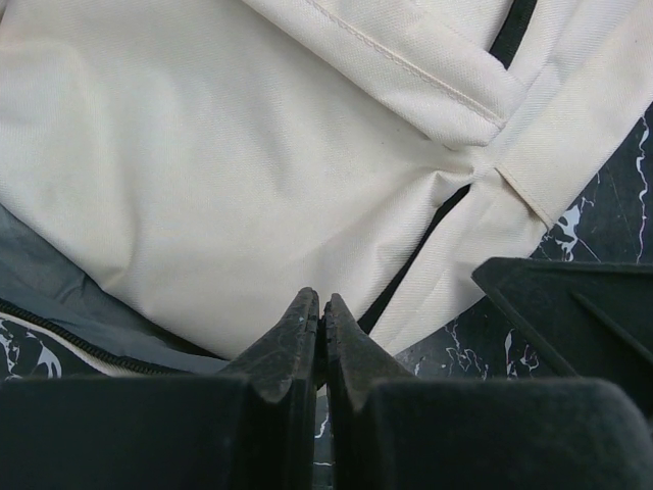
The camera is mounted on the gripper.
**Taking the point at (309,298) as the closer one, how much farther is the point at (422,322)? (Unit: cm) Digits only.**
6.3

